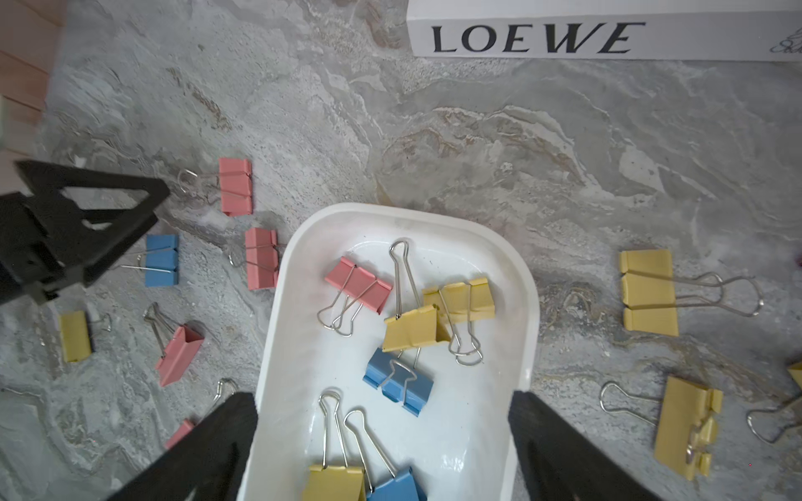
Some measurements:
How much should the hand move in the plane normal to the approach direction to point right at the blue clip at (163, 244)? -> Left 233 mm, down 40 mm
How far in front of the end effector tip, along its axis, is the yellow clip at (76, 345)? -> 167 mm
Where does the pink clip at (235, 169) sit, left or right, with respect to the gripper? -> Left
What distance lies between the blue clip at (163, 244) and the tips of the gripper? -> 308 mm
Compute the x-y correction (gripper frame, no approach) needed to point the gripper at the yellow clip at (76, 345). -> Left 344 mm, down 142 mm
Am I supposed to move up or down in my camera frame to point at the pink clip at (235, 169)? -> Up
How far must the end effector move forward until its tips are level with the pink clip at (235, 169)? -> 211 mm
